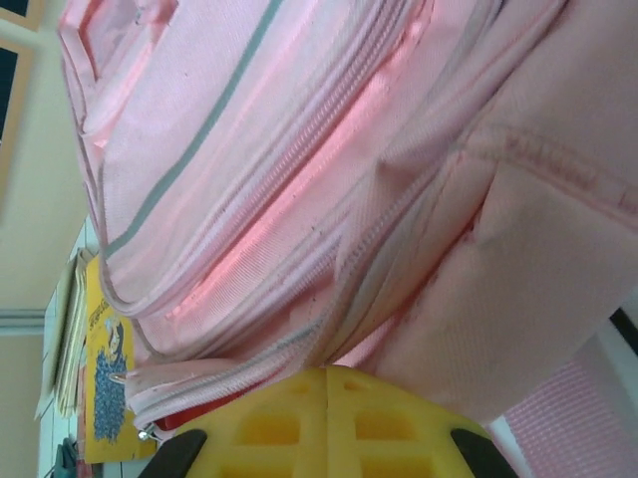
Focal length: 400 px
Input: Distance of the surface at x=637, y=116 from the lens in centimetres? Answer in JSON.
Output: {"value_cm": 7}
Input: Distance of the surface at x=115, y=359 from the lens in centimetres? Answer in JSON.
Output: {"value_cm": 36}
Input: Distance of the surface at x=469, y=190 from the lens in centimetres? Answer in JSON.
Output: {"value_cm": 8}
